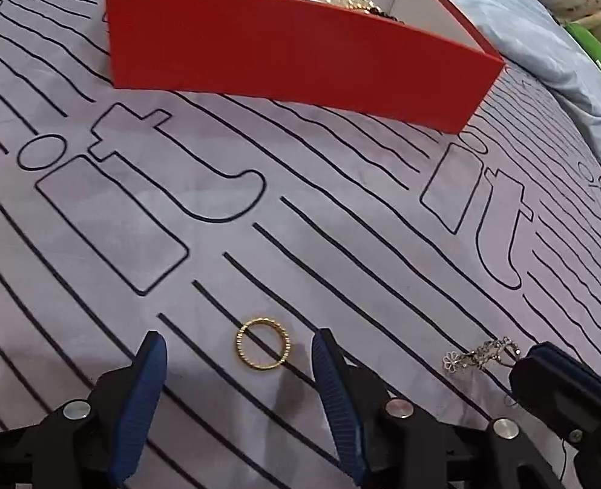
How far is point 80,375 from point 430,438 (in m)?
0.11

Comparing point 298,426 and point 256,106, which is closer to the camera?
point 298,426

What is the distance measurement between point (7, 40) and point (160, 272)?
0.750 ft

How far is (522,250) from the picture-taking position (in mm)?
203

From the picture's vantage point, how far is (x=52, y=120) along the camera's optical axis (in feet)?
0.51

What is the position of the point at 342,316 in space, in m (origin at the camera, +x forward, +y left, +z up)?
(0.150, -0.018, -0.029)

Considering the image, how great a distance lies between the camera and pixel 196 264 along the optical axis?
0.466 ft

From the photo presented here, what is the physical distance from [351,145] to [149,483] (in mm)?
185

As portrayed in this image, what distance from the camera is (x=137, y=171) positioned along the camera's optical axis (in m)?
0.15

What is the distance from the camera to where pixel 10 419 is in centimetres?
9.1

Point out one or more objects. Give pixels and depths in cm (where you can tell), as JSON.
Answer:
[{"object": "red box", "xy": [286, 53], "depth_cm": 17.7}, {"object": "gold ring", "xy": [263, 342]}, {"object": "striped grey cloth", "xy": [177, 211], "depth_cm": 15.1}]

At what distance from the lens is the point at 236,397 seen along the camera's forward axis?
0.12 meters

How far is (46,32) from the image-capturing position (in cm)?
19.0

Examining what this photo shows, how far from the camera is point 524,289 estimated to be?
189mm

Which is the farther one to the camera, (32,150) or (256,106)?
(256,106)

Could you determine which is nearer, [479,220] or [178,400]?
[178,400]

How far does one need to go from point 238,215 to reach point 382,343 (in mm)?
82

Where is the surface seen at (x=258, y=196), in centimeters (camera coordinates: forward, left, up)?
(16.5, 1.9, 2.1)
